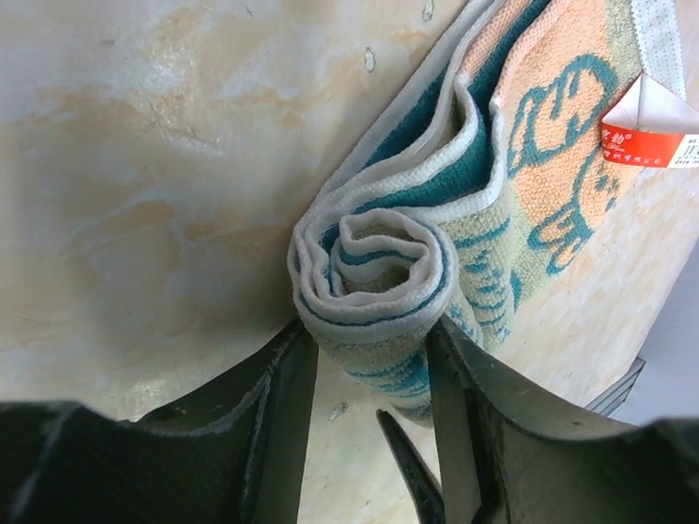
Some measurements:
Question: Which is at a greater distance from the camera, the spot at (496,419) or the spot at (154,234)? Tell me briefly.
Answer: The spot at (154,234) is further away.

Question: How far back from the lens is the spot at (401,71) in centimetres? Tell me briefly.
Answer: Somewhere near 13.2 cm.

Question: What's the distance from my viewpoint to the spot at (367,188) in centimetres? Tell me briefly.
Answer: Its depth is about 12.9 cm.

